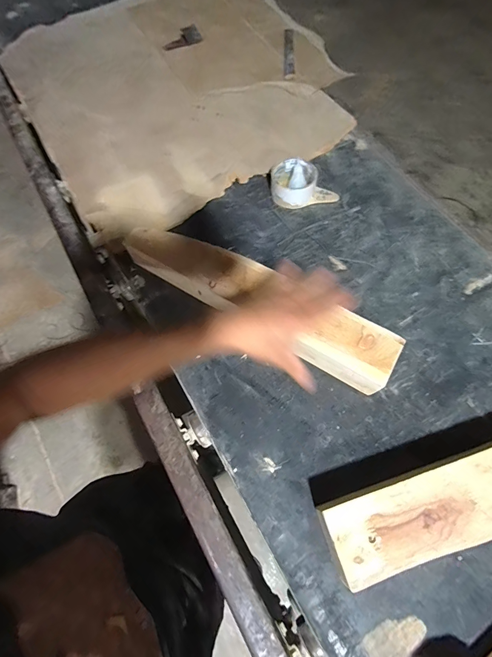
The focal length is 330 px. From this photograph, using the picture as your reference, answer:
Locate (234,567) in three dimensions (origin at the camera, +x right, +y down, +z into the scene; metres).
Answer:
(-0.015, 0.308, 0.428)

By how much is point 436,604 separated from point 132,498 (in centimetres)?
40.4

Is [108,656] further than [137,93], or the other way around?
[137,93]

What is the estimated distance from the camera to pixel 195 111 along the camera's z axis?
73.3cm

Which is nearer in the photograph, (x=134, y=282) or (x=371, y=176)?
(x=134, y=282)

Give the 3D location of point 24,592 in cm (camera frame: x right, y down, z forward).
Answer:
(-13.6, 16.2, 20.3)

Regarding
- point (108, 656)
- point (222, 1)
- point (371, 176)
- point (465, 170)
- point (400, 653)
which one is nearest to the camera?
point (108, 656)

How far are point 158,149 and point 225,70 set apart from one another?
0.282 meters

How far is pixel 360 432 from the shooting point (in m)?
0.479

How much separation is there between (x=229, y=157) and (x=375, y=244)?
0.338 meters

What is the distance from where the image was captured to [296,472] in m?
0.459

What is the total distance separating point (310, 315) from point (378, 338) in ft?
0.495

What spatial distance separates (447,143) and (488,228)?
594 mm

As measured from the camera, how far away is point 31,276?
1589 mm

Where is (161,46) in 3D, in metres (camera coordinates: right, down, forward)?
(-0.206, -0.687, 0.809)

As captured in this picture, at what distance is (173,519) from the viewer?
492 millimetres

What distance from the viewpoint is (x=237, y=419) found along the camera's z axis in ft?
1.597

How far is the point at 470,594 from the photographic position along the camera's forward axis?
1.313ft

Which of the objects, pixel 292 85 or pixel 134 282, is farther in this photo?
pixel 292 85

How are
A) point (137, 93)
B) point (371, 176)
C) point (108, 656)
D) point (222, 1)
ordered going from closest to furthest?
point (108, 656), point (371, 176), point (137, 93), point (222, 1)

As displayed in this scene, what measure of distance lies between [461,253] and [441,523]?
1.473 ft

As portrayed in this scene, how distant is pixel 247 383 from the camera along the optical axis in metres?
0.508

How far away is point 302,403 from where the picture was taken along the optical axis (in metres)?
0.497
